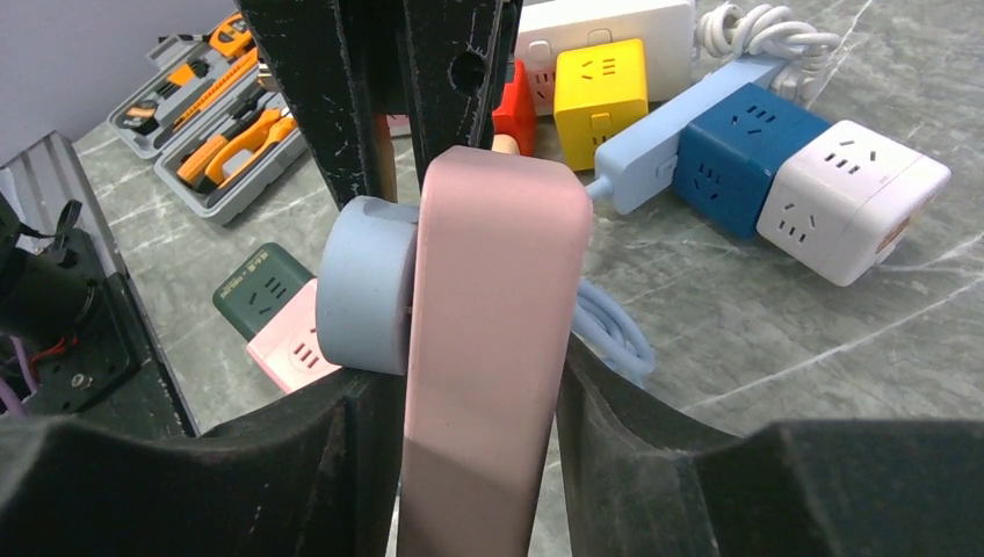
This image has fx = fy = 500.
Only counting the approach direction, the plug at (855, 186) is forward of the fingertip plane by 11.0 centimetres.
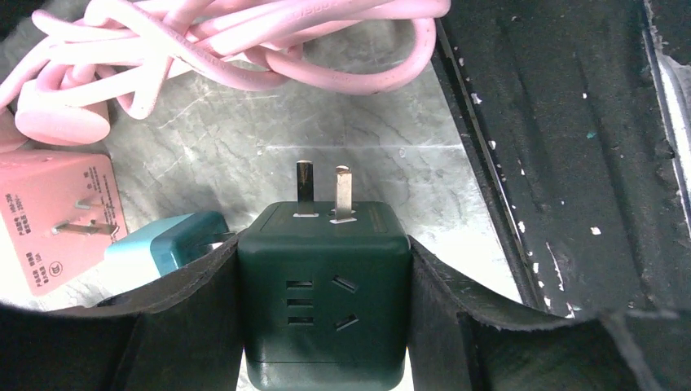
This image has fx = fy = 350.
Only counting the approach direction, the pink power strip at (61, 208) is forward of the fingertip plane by 2.2 centimetres.
